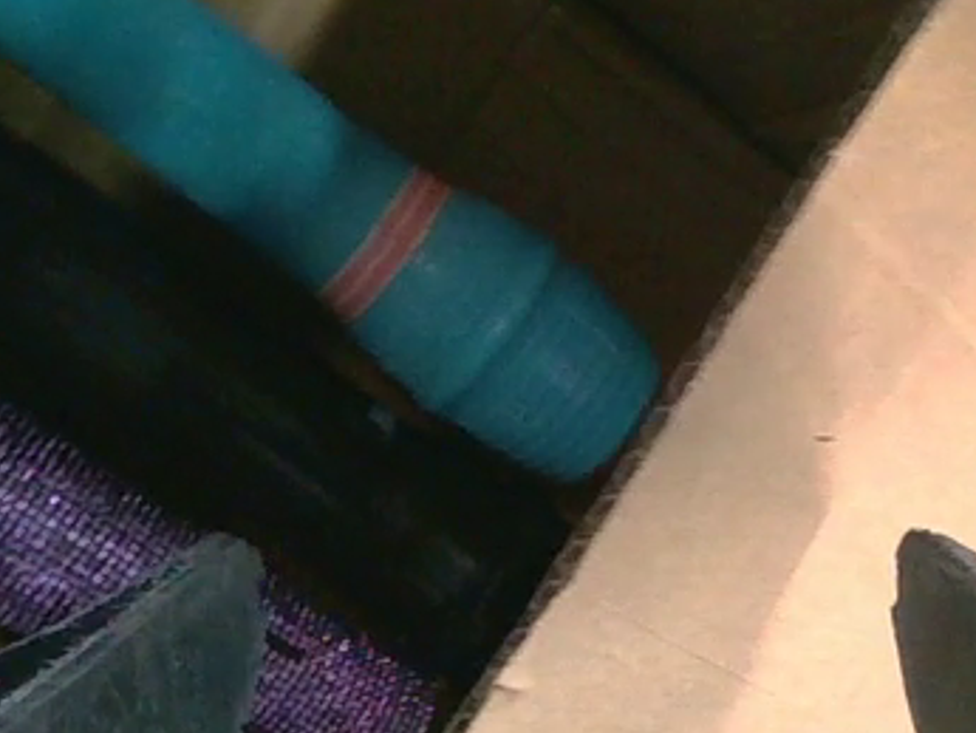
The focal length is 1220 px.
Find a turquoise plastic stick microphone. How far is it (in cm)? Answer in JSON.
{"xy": [485, 321], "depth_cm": 24.4}
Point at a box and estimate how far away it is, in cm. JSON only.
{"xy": [892, 137], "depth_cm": 14.5}
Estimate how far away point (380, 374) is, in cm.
26.1
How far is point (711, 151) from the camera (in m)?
0.302
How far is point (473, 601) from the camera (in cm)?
25.7
